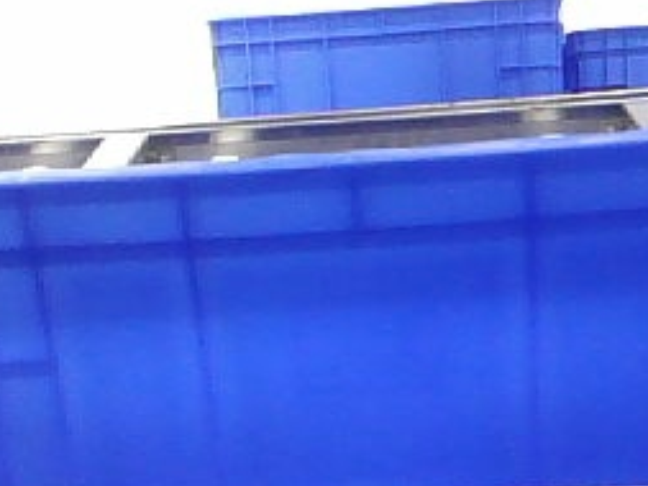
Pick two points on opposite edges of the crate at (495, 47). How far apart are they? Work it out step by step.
Actual size ≈ 41.8 cm
Opposite edges: (216, 70), (558, 44)
Size in the image = √((558 - 216)² + (70 - 44)²) = 343 px
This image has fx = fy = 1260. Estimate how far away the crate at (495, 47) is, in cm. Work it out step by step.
Depth = focal length · actual size / size in the image = 1260 · 41.8 / 343 = 153.6 cm
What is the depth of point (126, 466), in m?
0.554
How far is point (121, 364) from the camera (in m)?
0.534
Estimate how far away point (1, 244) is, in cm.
51.6
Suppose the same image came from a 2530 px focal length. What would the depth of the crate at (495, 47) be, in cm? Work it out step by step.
Depth = focal length · actual size / size in the image = 2530 · 41.8 / 343 = 308.3 cm
